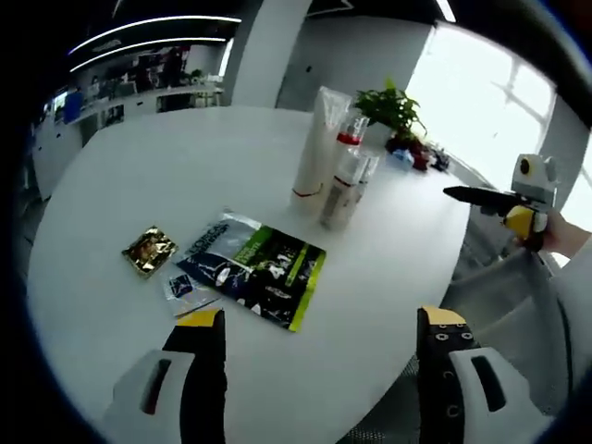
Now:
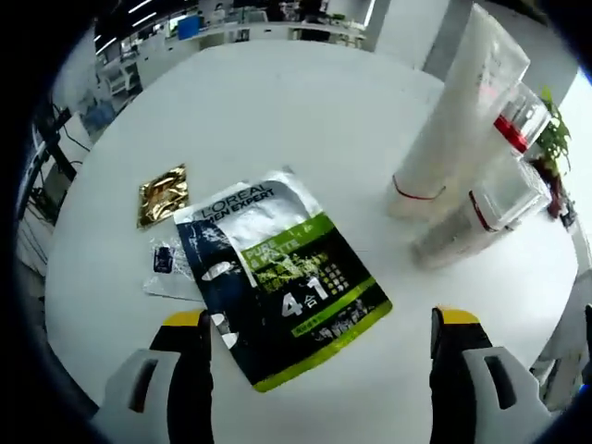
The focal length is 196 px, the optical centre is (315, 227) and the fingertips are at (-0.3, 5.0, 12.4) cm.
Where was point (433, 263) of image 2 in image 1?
[333, 220]
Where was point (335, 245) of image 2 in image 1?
[279, 237]
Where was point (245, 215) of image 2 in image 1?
[221, 241]
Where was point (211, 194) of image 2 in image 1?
[190, 238]
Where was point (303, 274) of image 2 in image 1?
[272, 255]
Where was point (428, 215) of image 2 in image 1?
[320, 201]
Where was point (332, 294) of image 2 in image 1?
[292, 258]
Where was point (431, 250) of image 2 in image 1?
[329, 214]
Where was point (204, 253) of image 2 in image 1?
[208, 271]
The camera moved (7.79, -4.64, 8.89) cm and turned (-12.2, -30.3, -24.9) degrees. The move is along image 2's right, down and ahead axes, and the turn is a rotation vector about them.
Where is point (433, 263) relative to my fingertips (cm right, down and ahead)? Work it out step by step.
In image 1: (333, 220)
Lens distortion: too large to triangulate
Depth ≈ 14.4 cm
Right of the camera ≈ 10.1 cm
Down from the camera ≈ 3.0 cm
Offset = (right, down, depth) - fingertips = (10.1, 3.0, 14.4) - (-0.3, 5.0, 12.4) = (10.4, -2.0, 2.0) cm
Is that point where the fingertips would close? no
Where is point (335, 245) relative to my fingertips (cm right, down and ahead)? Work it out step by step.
In image 1: (279, 237)
Lens distortion: small
Without the rotation = (279, 237) rotated by (12.2, 30.3, 24.9) degrees = (392, 201)
Shift in x = 392 - 335 = 57 px
Pixels from centre = 392 - 315 = 77 px
Depth = (focal length · move right - pixels from centre · move ahead) / shift = (196 · 7.79 - 77 · 8.89) / 57 = (1526.84 - 684.53) / 57 = 842.31 / 57 = 14.8 cm
Right of the camera = (x - centre x) · depth / focal length = (335 - 315) · 14.8 / 196 = 1.5 cm
Down from the camera = (y - centre y) · depth / focal length = (245 - 227) · 14.8 / 196 = 1.4 cm
Offset = (right, down, depth) - fingertips = (1.5, 1.4, 14.8) - (-0.3, 5.0, 12.4) = (1.8, -3.6, 2.4) cm
Is that point where the fingertips would close? no
